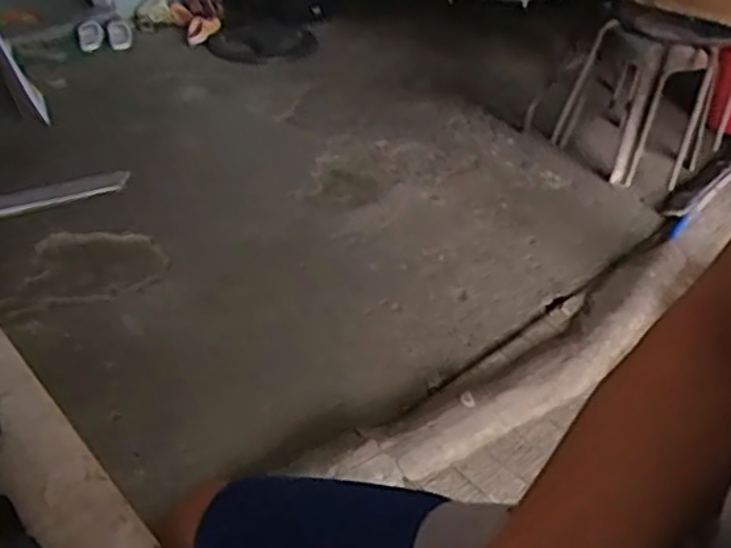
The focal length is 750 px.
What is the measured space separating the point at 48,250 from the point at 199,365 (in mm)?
745

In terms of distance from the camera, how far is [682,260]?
7.399 ft

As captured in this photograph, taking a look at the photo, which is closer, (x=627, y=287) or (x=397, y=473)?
(x=397, y=473)

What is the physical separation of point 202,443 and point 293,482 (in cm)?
108.4

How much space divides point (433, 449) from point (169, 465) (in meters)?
0.559

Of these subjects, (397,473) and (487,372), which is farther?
(487,372)

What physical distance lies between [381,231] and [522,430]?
781 mm

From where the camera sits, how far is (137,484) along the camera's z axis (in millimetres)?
1488

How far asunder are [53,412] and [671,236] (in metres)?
2.048

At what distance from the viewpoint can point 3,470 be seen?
0.572 meters

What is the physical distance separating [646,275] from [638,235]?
179mm

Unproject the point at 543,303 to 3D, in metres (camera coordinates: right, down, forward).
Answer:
(0.484, 0.082, 2.102)

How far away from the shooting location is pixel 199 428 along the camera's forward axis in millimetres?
1621

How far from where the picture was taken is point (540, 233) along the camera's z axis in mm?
2303

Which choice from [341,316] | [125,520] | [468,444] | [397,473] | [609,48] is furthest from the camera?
[609,48]

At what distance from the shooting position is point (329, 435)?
166.2 centimetres

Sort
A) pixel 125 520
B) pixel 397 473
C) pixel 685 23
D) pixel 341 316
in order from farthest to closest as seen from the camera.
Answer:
pixel 685 23 > pixel 341 316 > pixel 397 473 > pixel 125 520

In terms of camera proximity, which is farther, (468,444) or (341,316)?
(341,316)

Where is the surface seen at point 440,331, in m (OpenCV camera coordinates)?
(0.183, 0.141, 1.864)

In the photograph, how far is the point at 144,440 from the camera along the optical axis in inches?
61.50

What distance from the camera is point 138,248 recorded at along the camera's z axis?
2099 millimetres

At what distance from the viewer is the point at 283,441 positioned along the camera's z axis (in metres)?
1.632

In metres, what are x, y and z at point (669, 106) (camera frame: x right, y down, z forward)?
(0.924, -0.512, 2.383)
